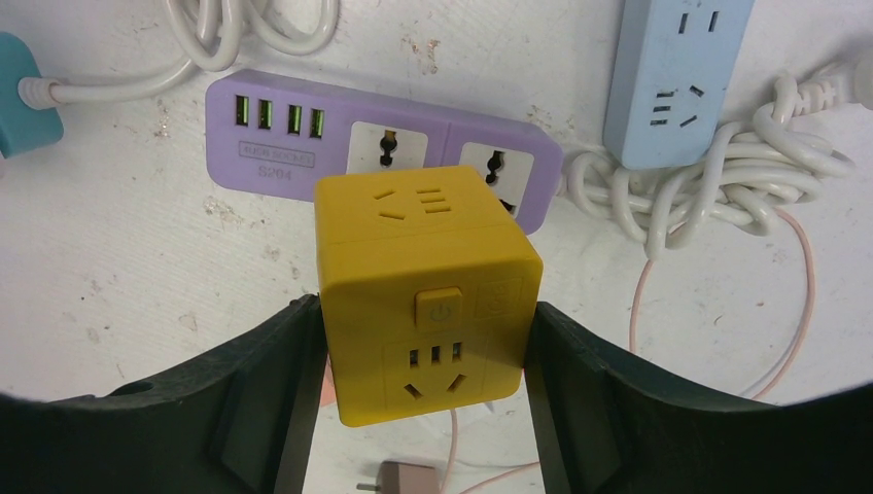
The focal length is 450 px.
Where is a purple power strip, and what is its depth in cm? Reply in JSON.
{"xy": [271, 162], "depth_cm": 19.8}
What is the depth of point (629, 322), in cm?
29.6
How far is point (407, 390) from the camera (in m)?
0.13
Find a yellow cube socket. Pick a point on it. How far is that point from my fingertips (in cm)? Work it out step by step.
Where the fingertips would meet: pixel (424, 301), depth ~ 14.9 cm
Yellow cube socket: pixel (431, 265), depth ~ 11.1 cm
Ahead = object depth - fingertip depth = 11.1 - 14.9 = -3.8 cm
Right of the fingertips ~ 0.3 cm
Down from the fingertips ~ -1.4 cm
Distance = sqrt(ahead**2 + right**2 + down**2) = sqrt((-3.8)**2 + 0.3**2 + (-1.4)**2) = 4.1 cm
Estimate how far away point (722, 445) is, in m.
0.05
